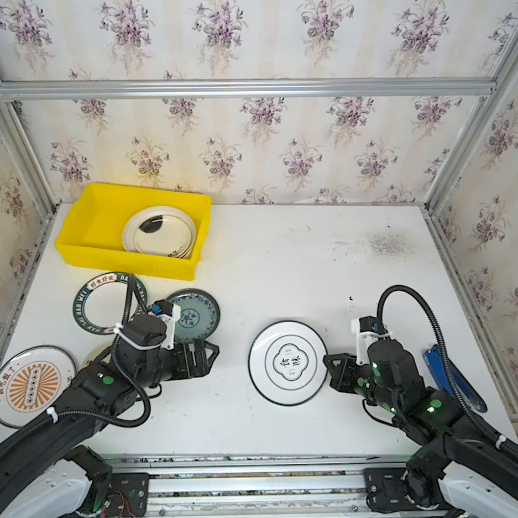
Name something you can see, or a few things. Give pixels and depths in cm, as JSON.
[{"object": "yellow plastic bin", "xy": [146, 231], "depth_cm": 110.9}, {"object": "aluminium rail base", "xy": [151, 506], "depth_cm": 73.1}]
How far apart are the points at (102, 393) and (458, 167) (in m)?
1.109
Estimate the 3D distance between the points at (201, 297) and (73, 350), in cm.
32.0
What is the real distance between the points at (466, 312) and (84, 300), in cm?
96.8
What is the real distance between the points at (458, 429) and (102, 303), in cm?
78.4
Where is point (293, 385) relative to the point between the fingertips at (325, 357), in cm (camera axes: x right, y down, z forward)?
-6.4, 6.1, 1.1
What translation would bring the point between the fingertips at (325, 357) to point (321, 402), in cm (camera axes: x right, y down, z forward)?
-0.3, 10.1, 2.1
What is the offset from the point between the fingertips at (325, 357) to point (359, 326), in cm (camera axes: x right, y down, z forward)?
5.0, -7.8, -6.5
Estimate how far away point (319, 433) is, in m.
0.824
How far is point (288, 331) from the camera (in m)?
0.909
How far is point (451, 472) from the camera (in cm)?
63.5
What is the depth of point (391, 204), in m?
1.289
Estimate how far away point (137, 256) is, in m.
1.062
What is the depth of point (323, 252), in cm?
113.1
